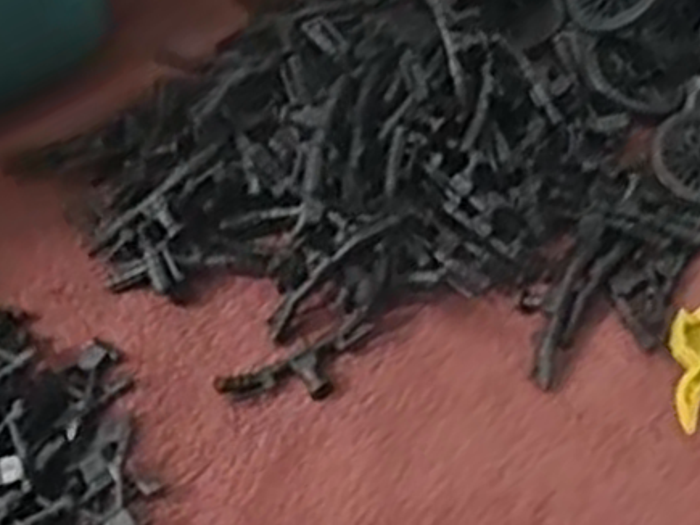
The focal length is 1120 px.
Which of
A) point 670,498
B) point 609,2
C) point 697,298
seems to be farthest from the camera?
point 609,2

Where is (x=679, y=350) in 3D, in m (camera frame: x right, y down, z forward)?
(0.093, 0.025, 0.312)

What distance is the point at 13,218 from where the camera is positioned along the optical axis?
1.120 ft

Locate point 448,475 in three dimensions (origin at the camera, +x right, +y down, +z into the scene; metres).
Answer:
(0.026, 0.057, 0.301)

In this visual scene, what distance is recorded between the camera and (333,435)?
30.6 centimetres

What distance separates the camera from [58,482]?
0.291m

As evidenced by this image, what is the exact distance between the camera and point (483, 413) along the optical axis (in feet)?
1.026

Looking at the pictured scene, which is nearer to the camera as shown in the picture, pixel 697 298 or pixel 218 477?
pixel 218 477

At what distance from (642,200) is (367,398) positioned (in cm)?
10.8

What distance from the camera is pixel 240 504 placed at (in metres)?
0.296

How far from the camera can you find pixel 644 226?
33.8 centimetres

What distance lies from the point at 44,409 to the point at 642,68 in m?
0.226

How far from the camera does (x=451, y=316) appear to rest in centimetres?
32.9

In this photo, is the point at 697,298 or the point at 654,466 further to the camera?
the point at 697,298

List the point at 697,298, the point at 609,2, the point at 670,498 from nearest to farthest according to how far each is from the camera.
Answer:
the point at 670,498, the point at 697,298, the point at 609,2

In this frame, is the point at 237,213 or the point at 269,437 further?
the point at 237,213

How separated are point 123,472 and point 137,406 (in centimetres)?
2.1

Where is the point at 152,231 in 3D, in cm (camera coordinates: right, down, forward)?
(-5.7, -0.9, 32.9)

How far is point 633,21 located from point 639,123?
0.041m

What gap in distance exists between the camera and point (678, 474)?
302 millimetres

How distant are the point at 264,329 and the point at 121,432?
51 millimetres

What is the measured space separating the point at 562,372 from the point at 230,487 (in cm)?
9.8

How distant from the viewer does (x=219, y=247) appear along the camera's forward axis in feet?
1.112
